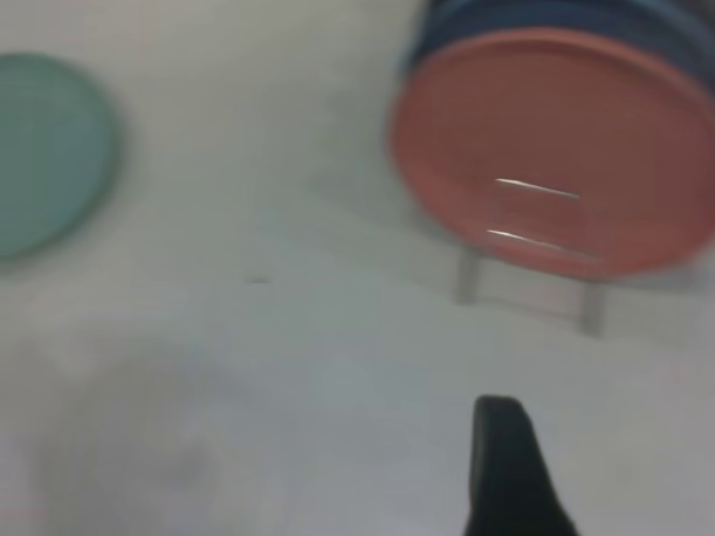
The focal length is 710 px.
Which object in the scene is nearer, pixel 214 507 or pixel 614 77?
pixel 614 77

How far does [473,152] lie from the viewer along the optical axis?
443mm

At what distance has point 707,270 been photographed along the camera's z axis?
1.596 feet

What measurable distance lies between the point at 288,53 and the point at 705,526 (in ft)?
1.522

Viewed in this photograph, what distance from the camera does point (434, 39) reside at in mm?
398

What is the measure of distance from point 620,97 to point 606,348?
6.90 inches

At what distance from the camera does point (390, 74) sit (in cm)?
58.8

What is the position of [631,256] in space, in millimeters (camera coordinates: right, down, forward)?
(175, -7, 461)

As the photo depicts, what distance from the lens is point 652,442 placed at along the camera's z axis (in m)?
0.439

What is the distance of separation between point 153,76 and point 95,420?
0.297 meters

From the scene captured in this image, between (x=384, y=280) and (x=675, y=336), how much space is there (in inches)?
7.64

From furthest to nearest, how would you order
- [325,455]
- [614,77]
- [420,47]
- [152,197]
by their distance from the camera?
[152,197] → [325,455] → [420,47] → [614,77]

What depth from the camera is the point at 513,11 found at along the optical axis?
36.3 cm

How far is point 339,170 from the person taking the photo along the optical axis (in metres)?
0.552

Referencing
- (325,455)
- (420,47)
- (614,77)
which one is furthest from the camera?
(325,455)

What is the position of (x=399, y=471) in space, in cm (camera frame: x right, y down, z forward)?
(2.6, 12.7, 44.6)

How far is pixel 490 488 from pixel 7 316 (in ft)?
1.670

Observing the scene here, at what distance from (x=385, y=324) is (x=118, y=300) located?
19.6cm

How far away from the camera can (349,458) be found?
0.453 m

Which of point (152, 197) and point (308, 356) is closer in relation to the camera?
point (308, 356)

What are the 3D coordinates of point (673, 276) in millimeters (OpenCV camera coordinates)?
(213, 6, 487)

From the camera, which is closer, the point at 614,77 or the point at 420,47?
the point at 614,77

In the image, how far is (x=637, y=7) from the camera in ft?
1.177
